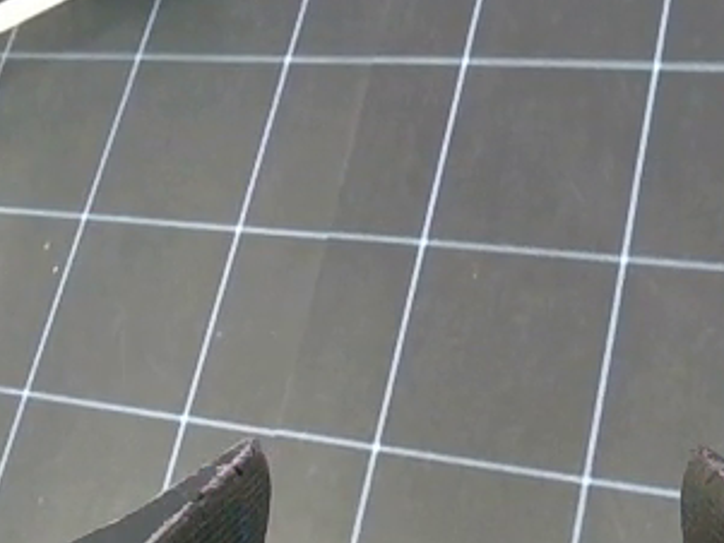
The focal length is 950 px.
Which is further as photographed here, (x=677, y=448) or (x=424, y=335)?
(x=424, y=335)

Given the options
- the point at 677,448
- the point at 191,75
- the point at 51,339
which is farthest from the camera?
the point at 191,75

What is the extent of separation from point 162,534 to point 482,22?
463mm

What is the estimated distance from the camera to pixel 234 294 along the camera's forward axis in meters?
0.520

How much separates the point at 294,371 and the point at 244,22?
22.8 centimetres

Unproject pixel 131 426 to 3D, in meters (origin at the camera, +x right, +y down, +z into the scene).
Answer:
(-0.121, 0.083, 0.513)

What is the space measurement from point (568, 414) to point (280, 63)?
274mm

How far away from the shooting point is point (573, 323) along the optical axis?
17.40 inches

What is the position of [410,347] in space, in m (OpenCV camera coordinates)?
(0.025, 0.038, 0.470)

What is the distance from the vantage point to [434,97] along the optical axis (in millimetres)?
521

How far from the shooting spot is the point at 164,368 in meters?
0.519

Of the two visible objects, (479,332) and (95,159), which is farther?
(95,159)

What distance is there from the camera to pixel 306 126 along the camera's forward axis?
0.546 metres

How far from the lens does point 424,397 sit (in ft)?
1.498

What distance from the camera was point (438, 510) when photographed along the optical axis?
43.3 cm

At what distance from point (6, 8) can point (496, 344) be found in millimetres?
354

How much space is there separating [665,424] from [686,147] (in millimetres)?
140

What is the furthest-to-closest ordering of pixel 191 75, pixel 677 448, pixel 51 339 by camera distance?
pixel 191 75 → pixel 51 339 → pixel 677 448

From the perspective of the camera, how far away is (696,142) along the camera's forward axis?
45.4 centimetres

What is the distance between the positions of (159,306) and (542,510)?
24.3 centimetres

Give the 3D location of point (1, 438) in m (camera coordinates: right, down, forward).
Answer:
(-0.197, 0.093, 0.542)

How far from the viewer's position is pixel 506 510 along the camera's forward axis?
0.420 metres

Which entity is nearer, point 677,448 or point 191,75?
point 677,448
